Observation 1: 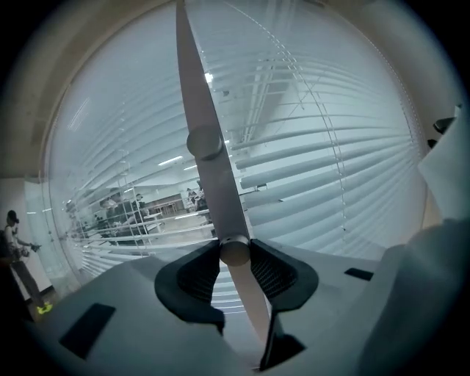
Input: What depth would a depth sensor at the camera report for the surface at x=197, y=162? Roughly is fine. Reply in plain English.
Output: About 10 cm.
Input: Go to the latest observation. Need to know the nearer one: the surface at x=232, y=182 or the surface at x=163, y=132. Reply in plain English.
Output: The surface at x=232, y=182, by the look of it.
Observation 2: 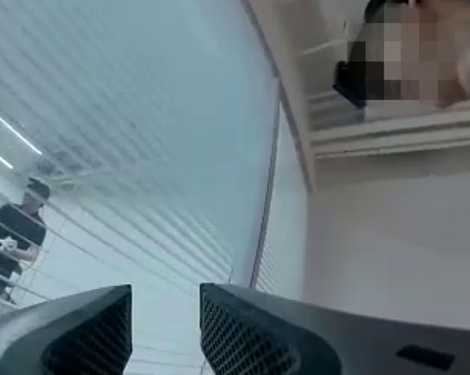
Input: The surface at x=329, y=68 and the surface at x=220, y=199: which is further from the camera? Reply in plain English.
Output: The surface at x=329, y=68 sits farther back.
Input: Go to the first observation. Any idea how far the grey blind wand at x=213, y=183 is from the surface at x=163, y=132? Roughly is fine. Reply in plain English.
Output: approx 13 cm
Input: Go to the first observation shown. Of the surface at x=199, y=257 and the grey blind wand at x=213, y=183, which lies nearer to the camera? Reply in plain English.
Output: Should be the surface at x=199, y=257.
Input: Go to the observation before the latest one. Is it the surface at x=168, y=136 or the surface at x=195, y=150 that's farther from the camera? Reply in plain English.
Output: The surface at x=168, y=136 is further.
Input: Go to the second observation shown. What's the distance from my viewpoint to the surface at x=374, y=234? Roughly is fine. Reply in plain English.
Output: About 184 cm from the camera.
